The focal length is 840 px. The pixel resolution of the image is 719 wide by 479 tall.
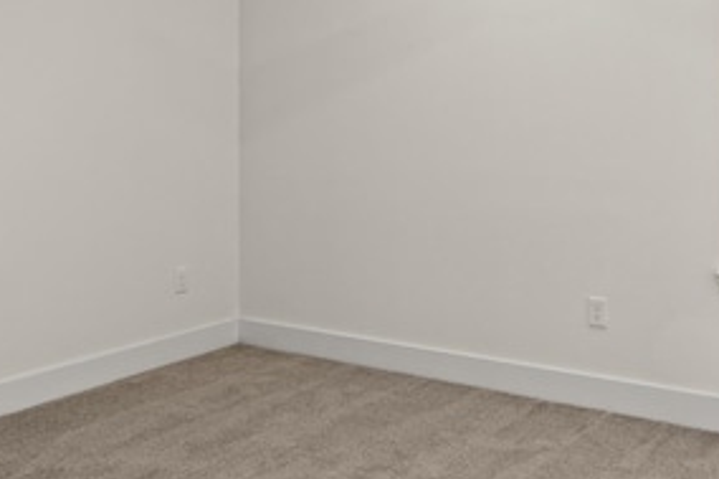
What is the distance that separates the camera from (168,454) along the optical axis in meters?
3.19

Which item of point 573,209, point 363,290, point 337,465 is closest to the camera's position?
point 337,465

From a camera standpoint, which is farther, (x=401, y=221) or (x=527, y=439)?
(x=401, y=221)

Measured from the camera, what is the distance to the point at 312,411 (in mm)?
3631

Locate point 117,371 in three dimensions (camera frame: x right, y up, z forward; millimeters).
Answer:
(-1135, -607, 4156)

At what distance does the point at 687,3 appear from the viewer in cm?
321

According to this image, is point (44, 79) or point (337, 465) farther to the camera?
point (44, 79)

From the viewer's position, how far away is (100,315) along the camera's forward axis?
161 inches

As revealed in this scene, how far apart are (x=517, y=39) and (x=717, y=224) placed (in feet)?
3.83

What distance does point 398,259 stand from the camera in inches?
164

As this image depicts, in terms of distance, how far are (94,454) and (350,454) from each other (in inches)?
36.3

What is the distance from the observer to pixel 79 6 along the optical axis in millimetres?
3817

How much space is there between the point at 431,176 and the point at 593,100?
0.88 meters

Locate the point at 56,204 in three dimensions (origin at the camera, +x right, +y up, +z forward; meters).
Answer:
(-1.34, 0.17, 3.84)

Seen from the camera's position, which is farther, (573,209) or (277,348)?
(277,348)

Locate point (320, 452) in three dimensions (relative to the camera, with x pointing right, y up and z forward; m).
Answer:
(-0.14, -0.76, 3.19)

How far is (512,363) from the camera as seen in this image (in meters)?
3.84

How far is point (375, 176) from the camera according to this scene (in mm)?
4206

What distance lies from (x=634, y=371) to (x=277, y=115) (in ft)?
7.36

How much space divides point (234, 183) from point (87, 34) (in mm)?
1189

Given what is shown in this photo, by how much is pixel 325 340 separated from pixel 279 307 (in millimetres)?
353

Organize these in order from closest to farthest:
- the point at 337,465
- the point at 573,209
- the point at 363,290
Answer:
the point at 337,465 < the point at 573,209 < the point at 363,290

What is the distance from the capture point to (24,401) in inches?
148
